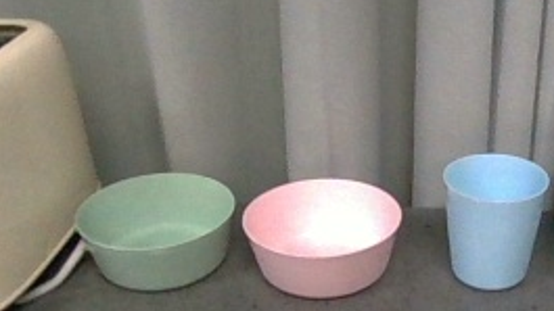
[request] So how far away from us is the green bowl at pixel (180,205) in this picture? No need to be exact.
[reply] Around 68 cm
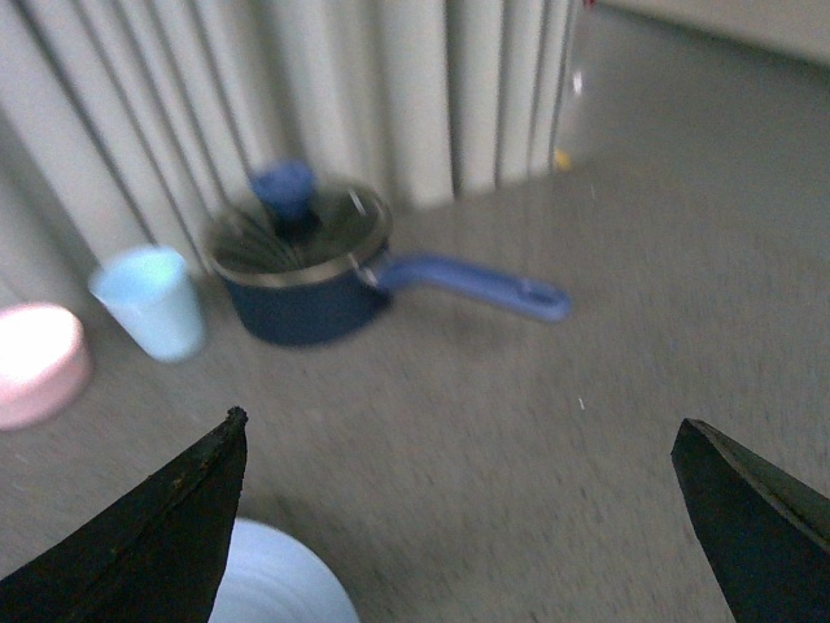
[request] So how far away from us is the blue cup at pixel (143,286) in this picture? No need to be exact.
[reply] Around 49 cm
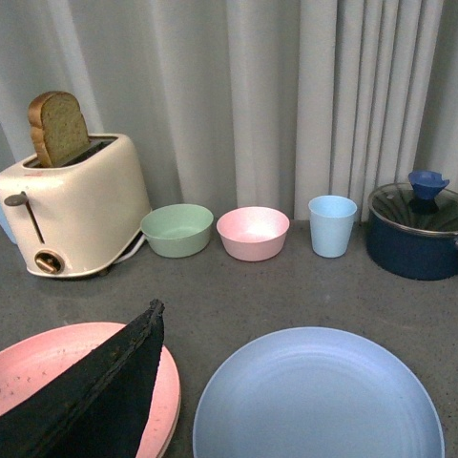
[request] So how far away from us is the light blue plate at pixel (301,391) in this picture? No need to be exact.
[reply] Around 39 cm
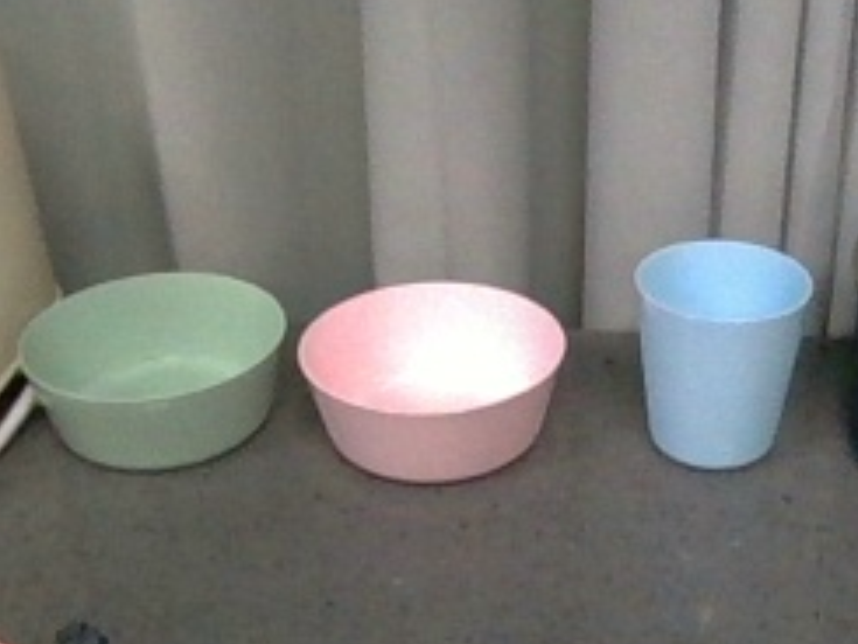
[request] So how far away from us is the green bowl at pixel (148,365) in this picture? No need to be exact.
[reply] Around 66 cm
